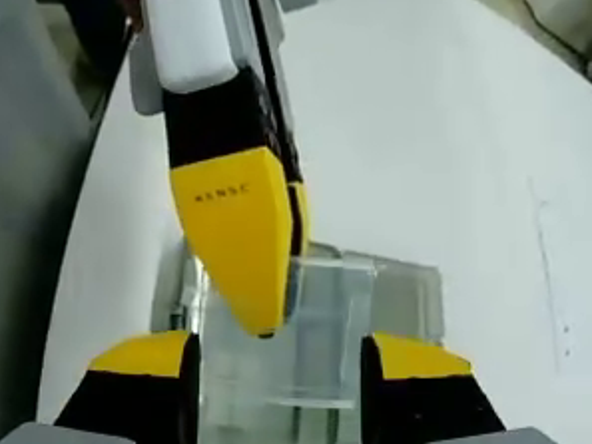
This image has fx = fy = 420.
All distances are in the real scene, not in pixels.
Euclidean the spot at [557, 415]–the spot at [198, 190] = 55 cm
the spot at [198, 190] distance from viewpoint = 10 cm
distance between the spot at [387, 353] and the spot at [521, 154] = 60 cm
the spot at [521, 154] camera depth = 59 cm
